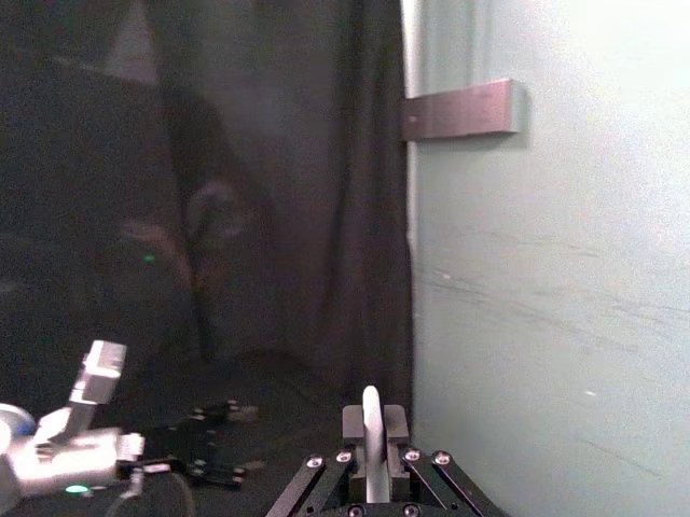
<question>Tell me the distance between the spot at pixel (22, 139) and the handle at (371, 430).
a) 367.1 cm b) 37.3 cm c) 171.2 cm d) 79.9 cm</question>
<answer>d) 79.9 cm</answer>
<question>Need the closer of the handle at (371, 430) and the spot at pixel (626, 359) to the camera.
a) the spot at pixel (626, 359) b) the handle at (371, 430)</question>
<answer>b) the handle at (371, 430)</answer>
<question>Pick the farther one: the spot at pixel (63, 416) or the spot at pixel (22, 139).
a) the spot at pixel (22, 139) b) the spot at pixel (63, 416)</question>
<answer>a) the spot at pixel (22, 139)</answer>
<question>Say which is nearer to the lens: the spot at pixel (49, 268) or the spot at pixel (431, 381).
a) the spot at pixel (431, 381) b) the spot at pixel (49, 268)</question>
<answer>b) the spot at pixel (49, 268)</answer>
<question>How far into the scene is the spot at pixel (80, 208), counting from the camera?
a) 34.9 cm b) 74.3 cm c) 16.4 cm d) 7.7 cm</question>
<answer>b) 74.3 cm</answer>
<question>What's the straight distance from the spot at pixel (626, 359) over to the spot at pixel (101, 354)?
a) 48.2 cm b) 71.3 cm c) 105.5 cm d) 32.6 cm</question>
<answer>b) 71.3 cm</answer>
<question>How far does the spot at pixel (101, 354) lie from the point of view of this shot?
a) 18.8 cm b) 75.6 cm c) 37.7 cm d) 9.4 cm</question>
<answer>c) 37.7 cm</answer>
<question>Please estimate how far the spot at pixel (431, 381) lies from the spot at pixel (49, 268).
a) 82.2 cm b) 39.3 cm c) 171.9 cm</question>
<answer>a) 82.2 cm</answer>
